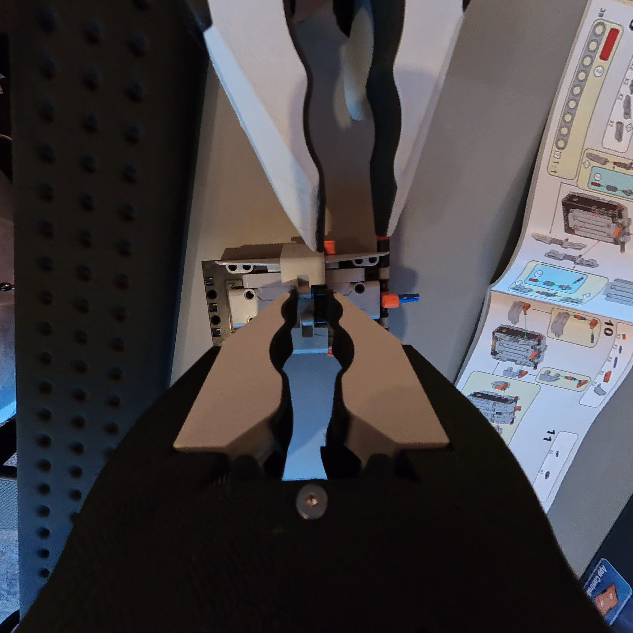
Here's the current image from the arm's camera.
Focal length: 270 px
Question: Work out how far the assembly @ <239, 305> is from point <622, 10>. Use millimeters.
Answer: Straight line: 288 millimeters.

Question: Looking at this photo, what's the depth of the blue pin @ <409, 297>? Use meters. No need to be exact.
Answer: Somewhere near 0.16 meters.

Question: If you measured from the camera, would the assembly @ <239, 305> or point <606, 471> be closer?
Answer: The nearer one is the assembly @ <239, 305>.

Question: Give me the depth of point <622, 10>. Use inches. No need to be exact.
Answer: Close to 6 inches.

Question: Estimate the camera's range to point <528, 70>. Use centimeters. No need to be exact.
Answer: Roughly 17 centimeters.

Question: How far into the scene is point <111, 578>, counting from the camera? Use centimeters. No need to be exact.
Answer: The camera is 4 centimeters from point <111, 578>.

